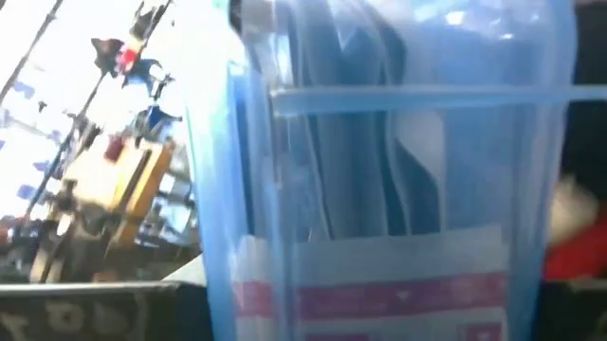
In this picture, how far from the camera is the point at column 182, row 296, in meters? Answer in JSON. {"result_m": 0.035}
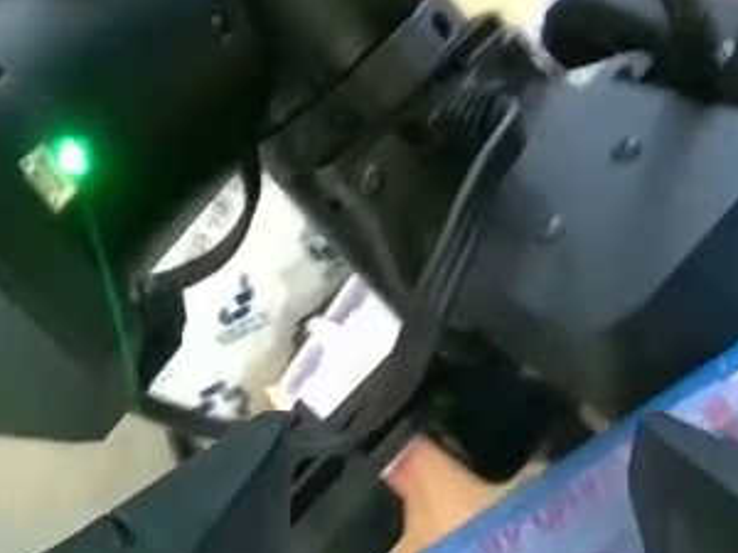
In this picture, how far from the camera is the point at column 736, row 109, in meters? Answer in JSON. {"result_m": 0.131}
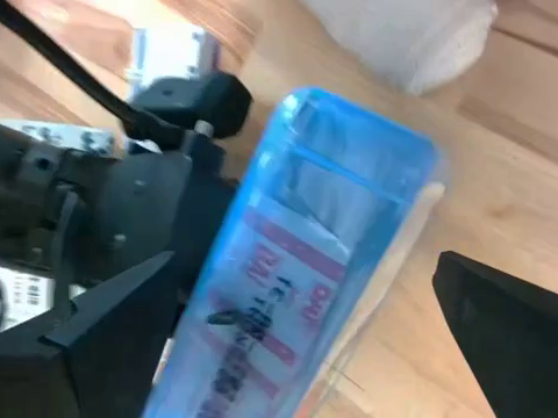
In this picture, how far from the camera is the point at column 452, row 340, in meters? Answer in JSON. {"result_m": 0.212}
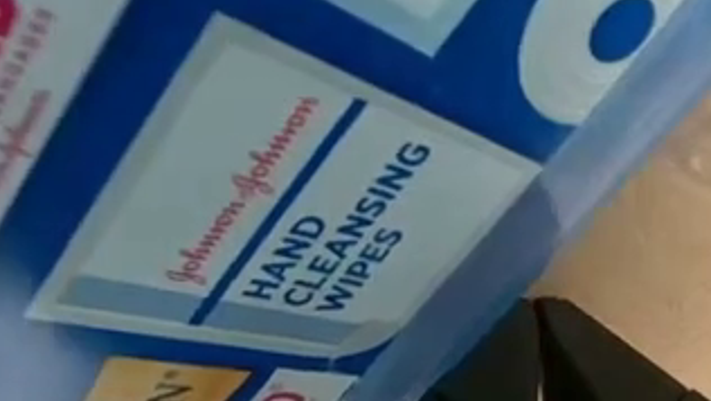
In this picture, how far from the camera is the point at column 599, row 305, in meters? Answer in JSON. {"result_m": 0.105}
